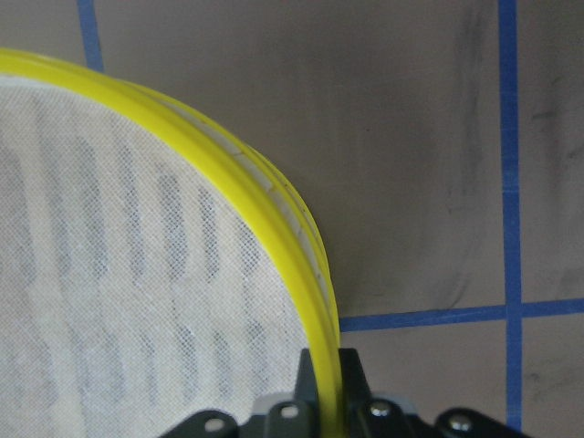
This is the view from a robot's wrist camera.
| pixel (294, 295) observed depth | 12 centimetres |
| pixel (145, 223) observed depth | 15 centimetres |
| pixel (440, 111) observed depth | 25 centimetres |
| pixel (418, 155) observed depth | 25 centimetres |
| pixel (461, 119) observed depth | 25 centimetres |
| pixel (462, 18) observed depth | 24 centimetres |
